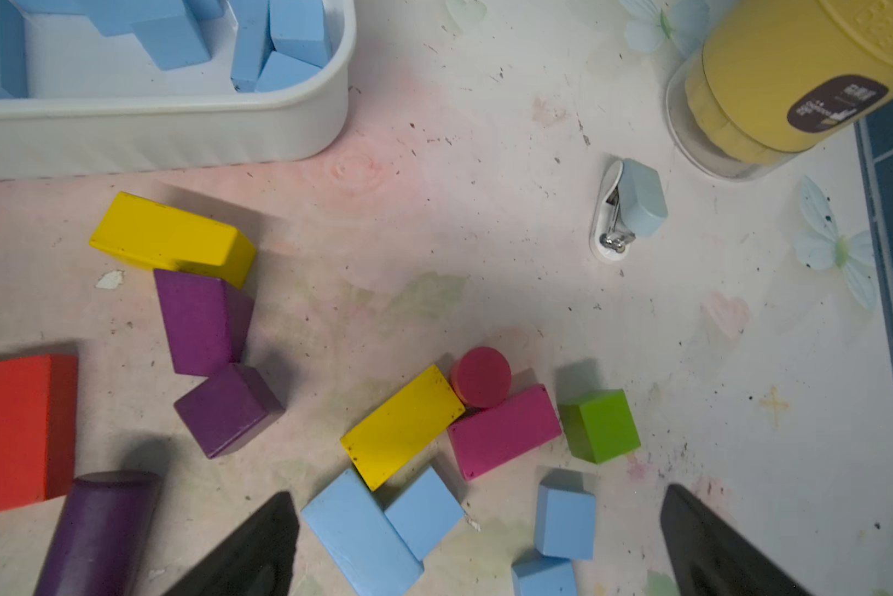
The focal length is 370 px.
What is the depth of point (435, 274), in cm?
23.6
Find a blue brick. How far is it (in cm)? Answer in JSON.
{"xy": [423, 514], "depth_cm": 18.7}
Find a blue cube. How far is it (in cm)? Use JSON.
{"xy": [296, 23], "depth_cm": 22.2}
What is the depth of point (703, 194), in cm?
30.3
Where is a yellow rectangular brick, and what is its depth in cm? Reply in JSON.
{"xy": [416, 415], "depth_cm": 19.8}
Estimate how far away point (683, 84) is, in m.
0.295
